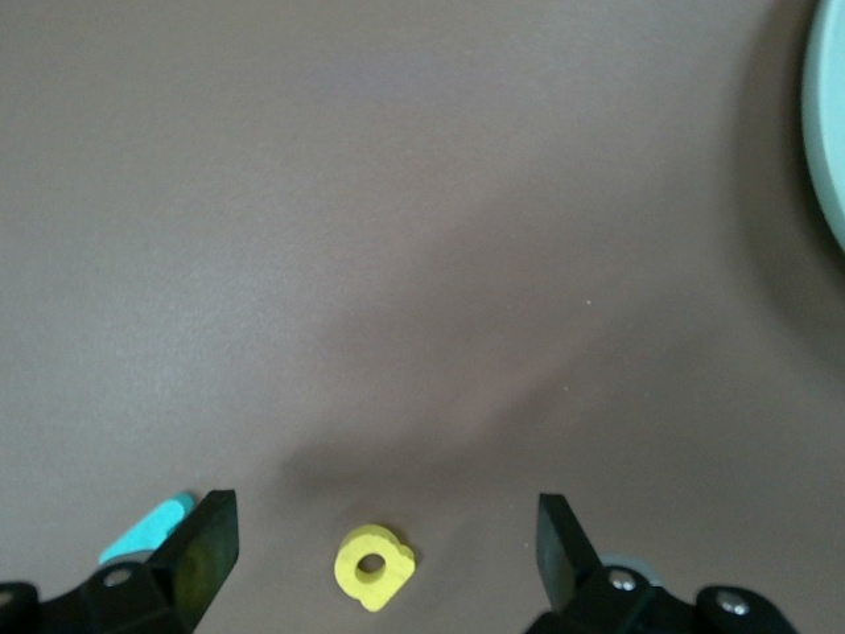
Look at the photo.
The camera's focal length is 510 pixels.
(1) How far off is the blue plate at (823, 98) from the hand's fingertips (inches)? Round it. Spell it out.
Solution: Eight inches.
